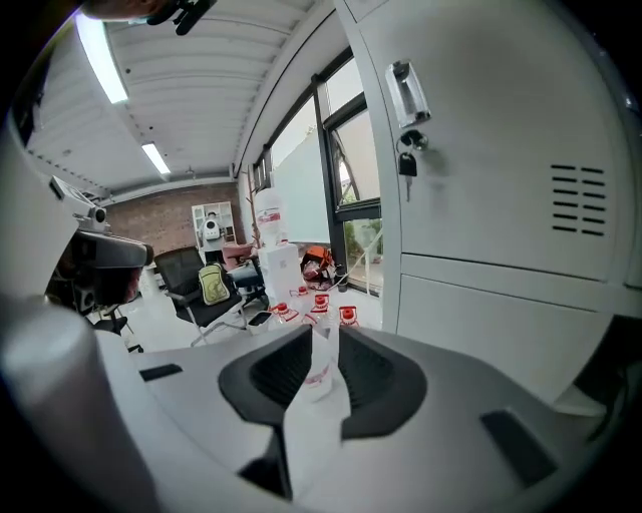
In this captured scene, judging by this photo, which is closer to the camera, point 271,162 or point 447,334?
point 447,334

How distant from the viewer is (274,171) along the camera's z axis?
2.532m

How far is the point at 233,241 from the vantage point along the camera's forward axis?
3.956 metres

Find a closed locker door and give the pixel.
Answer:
(501, 151)

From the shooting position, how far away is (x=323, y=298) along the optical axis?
1026 millimetres

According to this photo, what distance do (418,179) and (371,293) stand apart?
3.757 ft

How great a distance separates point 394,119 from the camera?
0.501ft

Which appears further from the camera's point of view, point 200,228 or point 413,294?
point 200,228

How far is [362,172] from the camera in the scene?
1.175 metres

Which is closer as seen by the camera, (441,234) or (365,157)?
(441,234)

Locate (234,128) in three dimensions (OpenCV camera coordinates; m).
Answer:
(-1.697, -2.348, 2.118)

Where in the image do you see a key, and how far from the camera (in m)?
(405, 162), 0.137 m

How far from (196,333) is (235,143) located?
3.661 meters

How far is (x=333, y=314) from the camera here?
0.934 m

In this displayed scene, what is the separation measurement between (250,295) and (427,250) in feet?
7.353

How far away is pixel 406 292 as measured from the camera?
0.210 m

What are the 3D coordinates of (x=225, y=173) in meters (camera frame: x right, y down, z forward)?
(-2.907, -2.331, 3.677)

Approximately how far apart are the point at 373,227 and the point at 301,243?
51.84 inches

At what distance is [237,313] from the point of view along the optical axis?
176.1cm
